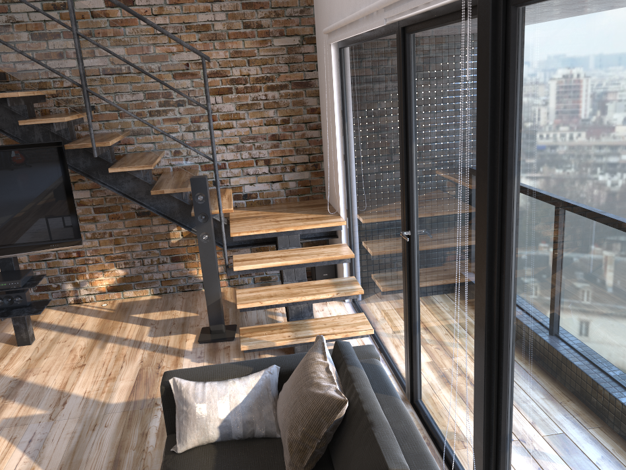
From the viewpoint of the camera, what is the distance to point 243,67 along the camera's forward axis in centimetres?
495

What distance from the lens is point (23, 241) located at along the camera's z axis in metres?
4.13

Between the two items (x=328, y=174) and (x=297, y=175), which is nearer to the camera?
(x=328, y=174)

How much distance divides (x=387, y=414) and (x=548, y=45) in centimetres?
138

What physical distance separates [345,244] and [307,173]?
39.7 inches

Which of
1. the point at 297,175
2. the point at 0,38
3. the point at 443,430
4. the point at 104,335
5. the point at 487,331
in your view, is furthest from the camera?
the point at 297,175

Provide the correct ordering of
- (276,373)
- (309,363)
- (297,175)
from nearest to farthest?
(309,363) < (276,373) < (297,175)

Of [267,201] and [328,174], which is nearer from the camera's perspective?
[328,174]

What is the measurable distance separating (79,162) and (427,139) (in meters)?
2.95

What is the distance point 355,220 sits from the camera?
4.42 meters

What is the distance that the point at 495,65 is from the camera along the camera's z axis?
1860 mm

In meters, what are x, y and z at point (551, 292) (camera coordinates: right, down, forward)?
(0.71, 0.17, 1.72)

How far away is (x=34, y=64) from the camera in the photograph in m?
3.83

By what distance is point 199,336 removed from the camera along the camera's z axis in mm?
4346

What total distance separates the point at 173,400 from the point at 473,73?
182 cm

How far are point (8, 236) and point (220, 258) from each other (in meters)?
1.79

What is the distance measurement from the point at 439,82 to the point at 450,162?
0.34 meters

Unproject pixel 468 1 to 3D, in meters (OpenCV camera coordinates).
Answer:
(0.53, -0.80, 2.01)

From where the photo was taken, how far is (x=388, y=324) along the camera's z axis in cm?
371

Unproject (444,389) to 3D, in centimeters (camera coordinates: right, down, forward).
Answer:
(63, 74, 280)

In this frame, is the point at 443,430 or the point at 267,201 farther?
the point at 267,201

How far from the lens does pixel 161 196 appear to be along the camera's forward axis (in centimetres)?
466

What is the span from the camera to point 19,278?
13.4 ft
